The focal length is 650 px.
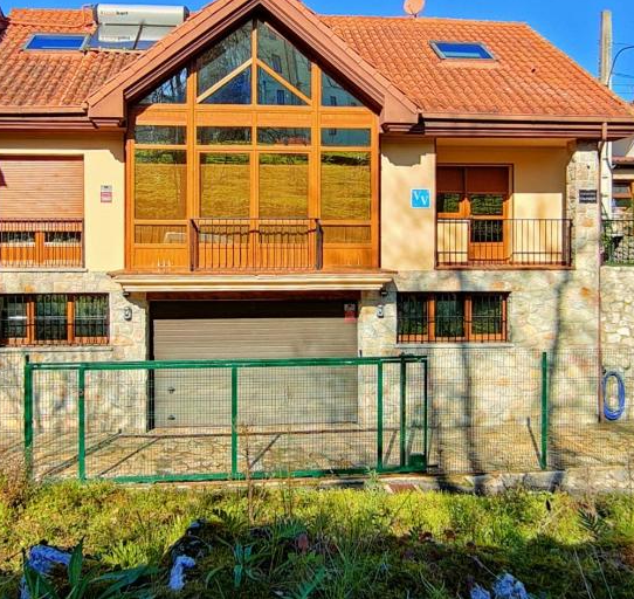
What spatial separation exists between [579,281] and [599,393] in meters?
2.34

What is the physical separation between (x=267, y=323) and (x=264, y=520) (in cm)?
750

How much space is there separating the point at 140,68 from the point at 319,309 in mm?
5531

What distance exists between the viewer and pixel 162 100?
41.3 ft

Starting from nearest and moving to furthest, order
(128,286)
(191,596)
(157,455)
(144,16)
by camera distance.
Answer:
(191,596)
(157,455)
(128,286)
(144,16)

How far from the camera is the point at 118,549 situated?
5.63 metres

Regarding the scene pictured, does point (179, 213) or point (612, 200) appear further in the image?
point (612, 200)

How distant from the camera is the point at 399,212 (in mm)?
13132

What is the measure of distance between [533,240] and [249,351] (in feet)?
21.5

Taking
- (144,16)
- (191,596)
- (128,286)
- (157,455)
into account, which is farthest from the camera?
(144,16)

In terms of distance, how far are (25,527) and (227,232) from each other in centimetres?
696

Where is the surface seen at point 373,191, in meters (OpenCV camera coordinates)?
(1.10, -2.08, 12.79)

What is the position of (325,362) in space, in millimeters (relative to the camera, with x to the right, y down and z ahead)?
(126, 880, 9103)

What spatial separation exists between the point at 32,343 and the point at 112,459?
3.92 meters

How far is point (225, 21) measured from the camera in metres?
12.4

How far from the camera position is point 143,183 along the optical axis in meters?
12.5

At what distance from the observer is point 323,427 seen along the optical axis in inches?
426

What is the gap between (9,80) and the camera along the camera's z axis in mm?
13475

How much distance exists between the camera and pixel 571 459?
10.3 meters

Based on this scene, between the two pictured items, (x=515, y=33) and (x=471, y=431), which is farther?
(x=515, y=33)

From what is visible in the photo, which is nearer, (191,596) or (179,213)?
(191,596)

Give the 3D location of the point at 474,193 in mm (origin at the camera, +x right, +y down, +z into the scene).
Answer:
(3473, -2317, 14508)

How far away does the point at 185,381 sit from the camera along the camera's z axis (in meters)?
11.4
